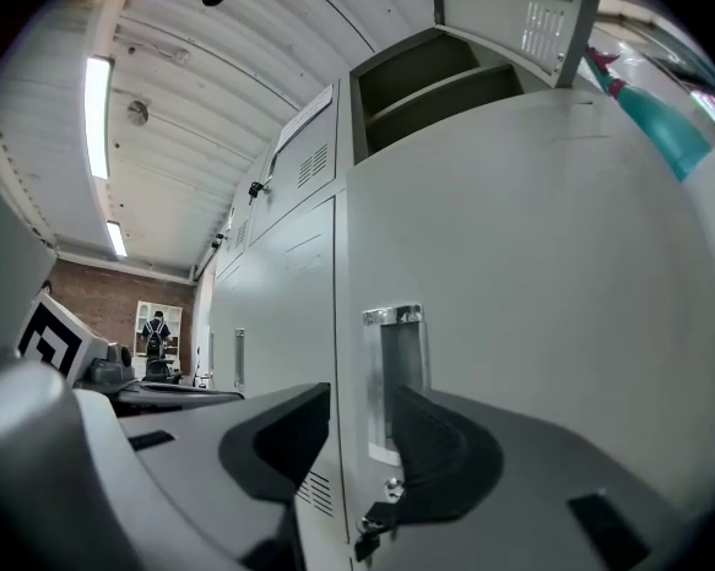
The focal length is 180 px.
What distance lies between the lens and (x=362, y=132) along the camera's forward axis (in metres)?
0.240

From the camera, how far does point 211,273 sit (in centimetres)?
327.5

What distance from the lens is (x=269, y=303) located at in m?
0.250

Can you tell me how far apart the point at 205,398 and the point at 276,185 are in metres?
0.385

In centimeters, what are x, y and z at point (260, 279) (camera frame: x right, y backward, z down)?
(-15.9, -28.5, -1.0)

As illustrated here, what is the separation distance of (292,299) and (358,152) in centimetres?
20.7

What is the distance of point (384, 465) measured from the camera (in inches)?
4.07

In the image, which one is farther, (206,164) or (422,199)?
(206,164)

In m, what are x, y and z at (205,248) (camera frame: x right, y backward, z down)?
(-2.857, -2.901, -0.737)

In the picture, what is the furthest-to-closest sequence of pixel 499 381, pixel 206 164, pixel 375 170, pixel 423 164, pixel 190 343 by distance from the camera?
pixel 190 343 > pixel 206 164 > pixel 375 170 > pixel 423 164 > pixel 499 381

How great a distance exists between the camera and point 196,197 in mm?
1784

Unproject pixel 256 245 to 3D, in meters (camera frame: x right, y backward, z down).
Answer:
(-0.195, -0.332, -0.079)

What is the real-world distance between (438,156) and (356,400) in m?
0.216

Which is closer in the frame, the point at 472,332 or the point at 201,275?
the point at 472,332

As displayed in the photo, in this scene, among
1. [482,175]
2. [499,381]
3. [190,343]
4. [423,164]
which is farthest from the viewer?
[190,343]

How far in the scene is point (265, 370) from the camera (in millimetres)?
224

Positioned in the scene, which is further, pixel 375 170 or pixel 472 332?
pixel 375 170

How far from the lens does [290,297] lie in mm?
218

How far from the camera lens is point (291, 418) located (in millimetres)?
60

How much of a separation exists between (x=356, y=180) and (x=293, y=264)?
0.125m

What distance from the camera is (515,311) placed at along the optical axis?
3.29 inches

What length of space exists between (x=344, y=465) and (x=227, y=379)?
0.344m

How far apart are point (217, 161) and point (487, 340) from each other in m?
2.366
